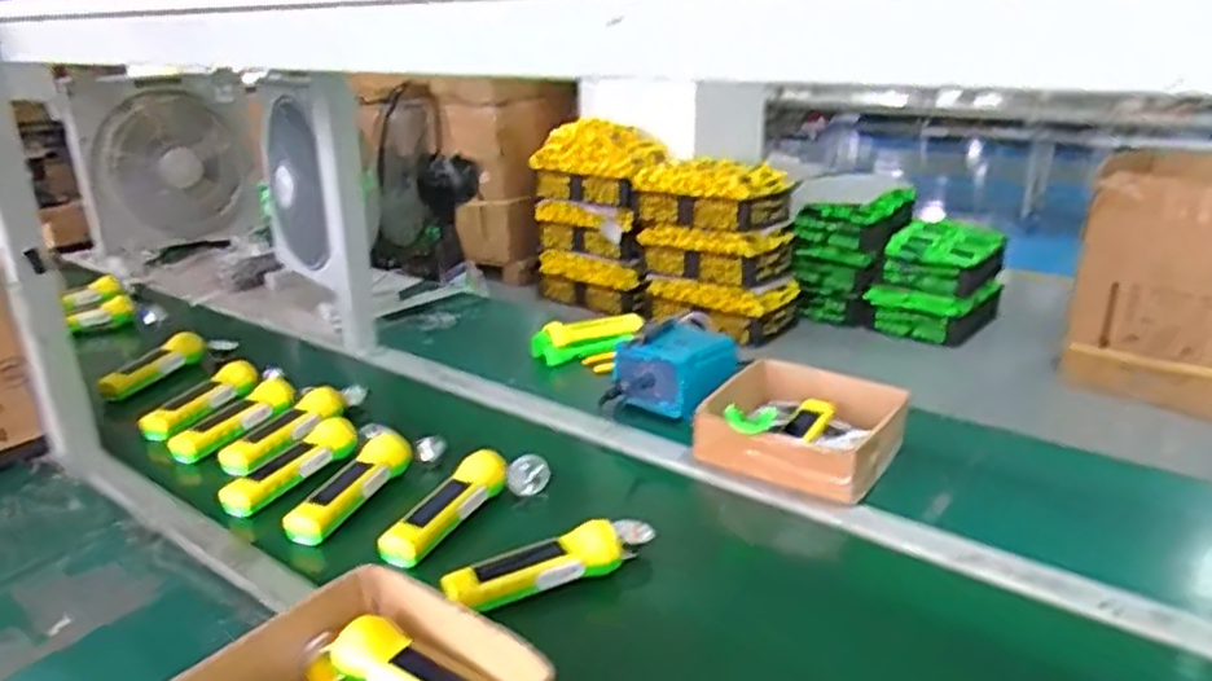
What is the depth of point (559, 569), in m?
0.777
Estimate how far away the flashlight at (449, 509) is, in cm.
89.1
